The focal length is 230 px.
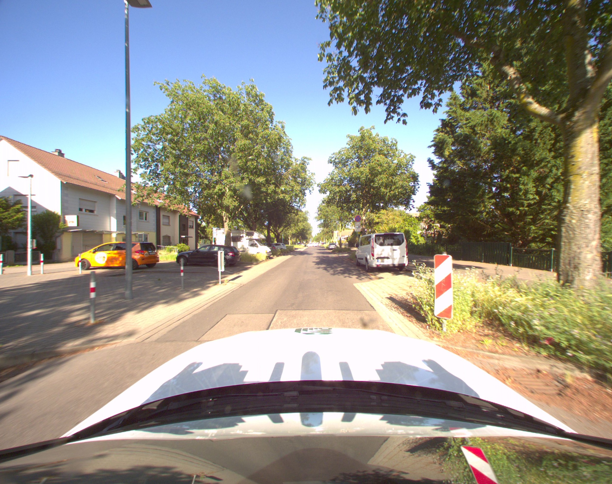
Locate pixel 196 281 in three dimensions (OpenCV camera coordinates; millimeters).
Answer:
(-4565, 1619, 9158)

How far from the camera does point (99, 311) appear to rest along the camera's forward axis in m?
5.26

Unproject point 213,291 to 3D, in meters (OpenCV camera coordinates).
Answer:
(-3.16, 1.63, 7.50)

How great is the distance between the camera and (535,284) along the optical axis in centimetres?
396

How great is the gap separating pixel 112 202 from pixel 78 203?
334 cm

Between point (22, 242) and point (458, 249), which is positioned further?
point (22, 242)

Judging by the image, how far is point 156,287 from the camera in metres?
8.05

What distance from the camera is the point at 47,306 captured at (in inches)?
223

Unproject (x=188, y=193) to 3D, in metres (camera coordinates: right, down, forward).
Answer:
(-8.92, -3.38, 16.79)

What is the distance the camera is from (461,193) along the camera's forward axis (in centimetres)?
1183

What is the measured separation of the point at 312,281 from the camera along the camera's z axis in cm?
889

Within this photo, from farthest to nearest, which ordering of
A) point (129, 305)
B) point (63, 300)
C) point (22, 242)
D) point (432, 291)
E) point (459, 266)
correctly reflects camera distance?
point (22, 242) → point (459, 266) → point (63, 300) → point (129, 305) → point (432, 291)

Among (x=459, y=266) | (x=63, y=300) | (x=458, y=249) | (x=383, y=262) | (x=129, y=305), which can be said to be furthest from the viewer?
(x=458, y=249)

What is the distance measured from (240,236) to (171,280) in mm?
12251

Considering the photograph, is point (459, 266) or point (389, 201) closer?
point (459, 266)

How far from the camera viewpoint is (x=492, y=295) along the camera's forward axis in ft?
13.9

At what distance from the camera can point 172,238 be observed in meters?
35.0

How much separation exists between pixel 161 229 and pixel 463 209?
35.5 m

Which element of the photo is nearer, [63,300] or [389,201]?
[63,300]

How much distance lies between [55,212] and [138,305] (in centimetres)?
2138

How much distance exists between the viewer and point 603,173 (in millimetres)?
8155

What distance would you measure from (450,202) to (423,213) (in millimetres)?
19497

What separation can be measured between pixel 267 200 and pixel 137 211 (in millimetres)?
17623
